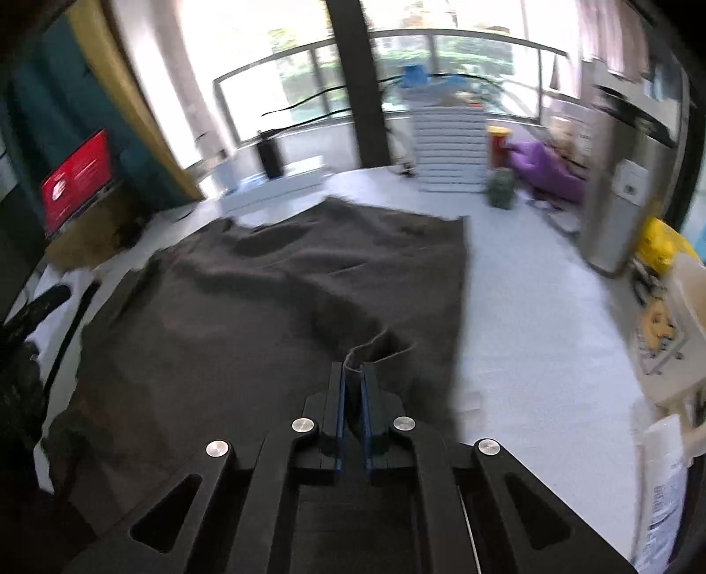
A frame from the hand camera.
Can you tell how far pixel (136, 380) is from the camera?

The camera is 211 millimetres from pixel (136, 380).

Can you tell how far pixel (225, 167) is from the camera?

The camera is 376 millimetres from pixel (225, 167).

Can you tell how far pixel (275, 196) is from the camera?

The camera is 403 millimetres from pixel (275, 196).

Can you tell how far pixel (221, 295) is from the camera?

The camera is 262 millimetres from pixel (221, 295).

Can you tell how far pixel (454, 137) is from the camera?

The camera is 251 millimetres from pixel (454, 137).

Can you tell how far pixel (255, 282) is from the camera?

The camera is 251 millimetres from pixel (255, 282).

